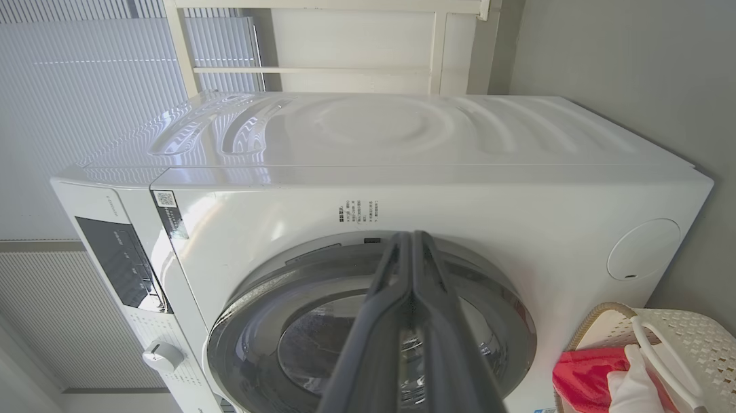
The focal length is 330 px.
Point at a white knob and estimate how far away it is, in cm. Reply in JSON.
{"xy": [161, 356], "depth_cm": 47.1}
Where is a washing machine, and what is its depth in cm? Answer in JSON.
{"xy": [240, 209], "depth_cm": 36.0}
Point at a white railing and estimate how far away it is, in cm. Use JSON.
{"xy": [438, 5], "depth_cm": 92.5}
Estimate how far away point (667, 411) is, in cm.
36.1
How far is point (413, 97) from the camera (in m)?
0.681
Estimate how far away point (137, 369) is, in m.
1.629
